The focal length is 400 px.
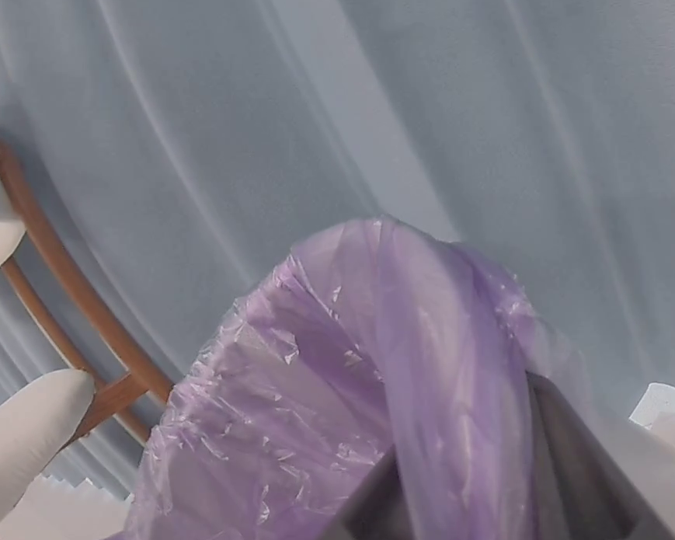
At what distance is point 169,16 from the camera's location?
317 mm

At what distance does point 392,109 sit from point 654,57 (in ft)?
0.59

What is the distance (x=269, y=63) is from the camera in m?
0.35

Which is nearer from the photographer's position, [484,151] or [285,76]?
[484,151]

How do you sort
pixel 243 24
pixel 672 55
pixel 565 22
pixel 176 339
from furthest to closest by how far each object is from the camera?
pixel 176 339 → pixel 243 24 → pixel 565 22 → pixel 672 55

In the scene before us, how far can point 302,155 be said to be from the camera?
367 mm

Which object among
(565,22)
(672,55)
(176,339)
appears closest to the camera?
(672,55)

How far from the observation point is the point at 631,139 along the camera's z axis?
0.757 ft

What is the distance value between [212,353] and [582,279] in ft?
1.01

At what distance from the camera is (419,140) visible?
0.26 metres

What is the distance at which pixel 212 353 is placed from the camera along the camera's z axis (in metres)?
0.22

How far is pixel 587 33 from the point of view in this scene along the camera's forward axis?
8.12 inches

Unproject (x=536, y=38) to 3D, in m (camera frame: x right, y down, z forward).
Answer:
(0.145, -0.180, 0.249)

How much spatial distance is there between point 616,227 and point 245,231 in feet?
1.10

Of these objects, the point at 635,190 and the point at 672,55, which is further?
the point at 635,190

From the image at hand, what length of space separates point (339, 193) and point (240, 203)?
0.09 meters

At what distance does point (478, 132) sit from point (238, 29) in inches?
9.33

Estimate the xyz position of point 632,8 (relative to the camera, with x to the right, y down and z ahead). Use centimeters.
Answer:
(17.0, -15.9, 16.3)

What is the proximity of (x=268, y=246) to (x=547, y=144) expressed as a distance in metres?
0.26

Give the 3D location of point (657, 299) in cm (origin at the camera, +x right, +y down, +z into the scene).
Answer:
(31.1, 4.5, 31.9)

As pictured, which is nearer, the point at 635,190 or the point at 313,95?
the point at 635,190

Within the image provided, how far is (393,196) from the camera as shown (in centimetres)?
31.0

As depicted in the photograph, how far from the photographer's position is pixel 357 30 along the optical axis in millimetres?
236
